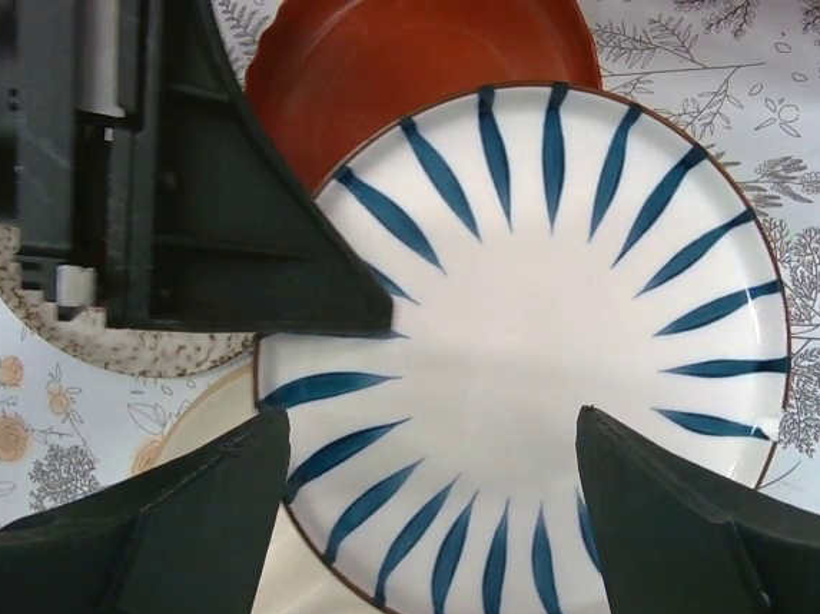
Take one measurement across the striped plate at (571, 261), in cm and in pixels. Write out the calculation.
True span ~ 19.7 cm
Opposite edges: (312, 546), (716, 166)
Span in pixels = sqrt((716 - 312)**2 + (546 - 166)**2) = 555 px
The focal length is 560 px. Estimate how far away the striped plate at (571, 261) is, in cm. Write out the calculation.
Depth = focal length * true span / span in pixels = 560 * 19.7 / 555 = 19.9 cm
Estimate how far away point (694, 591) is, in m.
0.081
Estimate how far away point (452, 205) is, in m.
0.194
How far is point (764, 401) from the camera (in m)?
0.216
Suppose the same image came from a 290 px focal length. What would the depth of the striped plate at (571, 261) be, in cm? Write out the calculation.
Depth = focal length * true span / span in pixels = 290 * 19.7 / 555 = 10.3 cm
